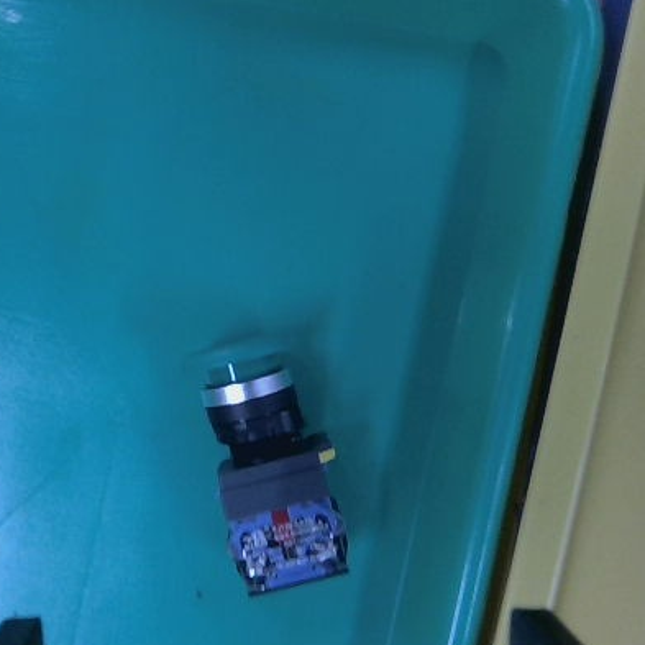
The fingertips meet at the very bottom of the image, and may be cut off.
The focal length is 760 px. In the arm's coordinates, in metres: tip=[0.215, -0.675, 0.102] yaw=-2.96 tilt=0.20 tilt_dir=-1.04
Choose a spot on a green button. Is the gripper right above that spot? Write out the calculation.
Green button: pixel (268, 470)
Going straight down, the gripper lands at: (272, 563)
Offset right in the image ~ 0.000 m
Offset up in the image ~ 0.028 m
Image right, in the arm's axes = (cos(yaw), sin(yaw)) = (cos(-2.96), sin(-2.96)) = (-0.984, -0.181)
Image up, in the arm's axes = (-sin(yaw), cos(yaw)) = (0.181, -0.984)
Move = offset right * image right + offset up * image up = 0.000 * (-0.984, -0.181) + 0.028 * (0.181, -0.984) = (0.005, -0.028) m
Target = tip + move = (0.215, -0.675) + (0.005, -0.028) = (0.220, -0.703) m
Length of the move = sqrt(0.005**2 + (-0.028)**2) = 0.028 m
Lined up (within 0.02 m)? 0.028 >= 0.02, so no
